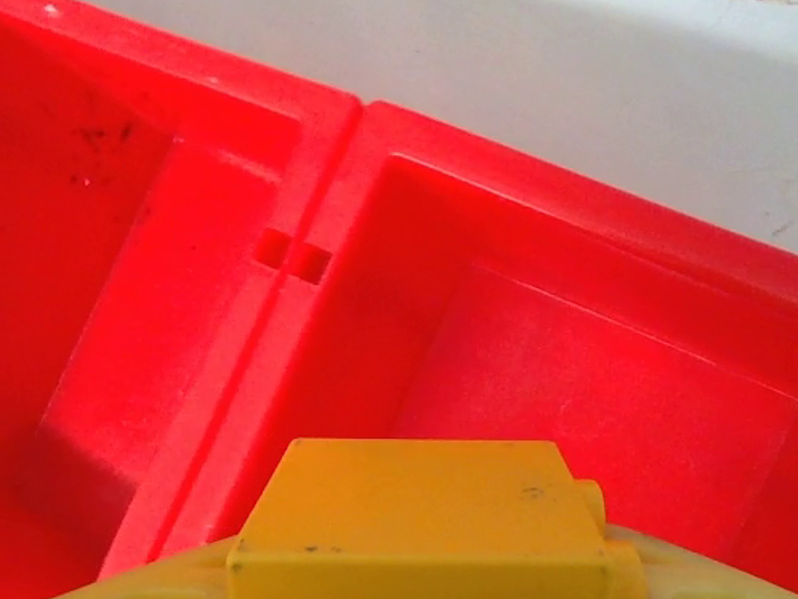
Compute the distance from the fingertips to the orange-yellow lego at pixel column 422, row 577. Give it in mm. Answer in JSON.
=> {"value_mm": 36}
